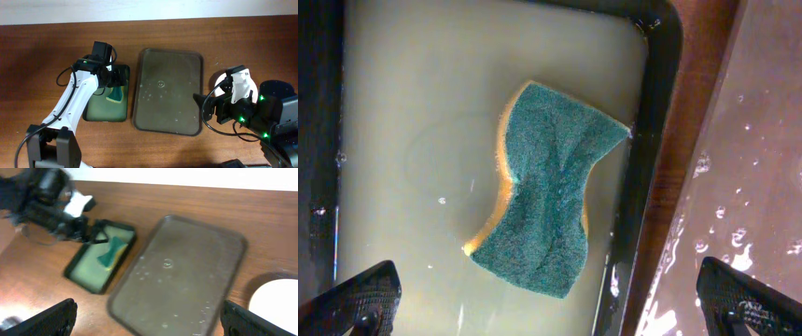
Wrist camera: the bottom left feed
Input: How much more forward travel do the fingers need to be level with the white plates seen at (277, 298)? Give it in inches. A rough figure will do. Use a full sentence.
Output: In the pointing direction, the distance still to close between the jaws and the white plates seen at (277, 298) is 8 inches.
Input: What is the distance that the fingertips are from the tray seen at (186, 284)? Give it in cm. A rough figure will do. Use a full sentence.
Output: The tray seen at (186, 284) lies roughly 37 centimeters from the fingertips.
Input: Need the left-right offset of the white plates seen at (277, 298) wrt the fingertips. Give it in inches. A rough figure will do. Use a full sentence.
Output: Measured sideways from the fingers, the position of the white plates seen at (277, 298) is 12 inches to the right.
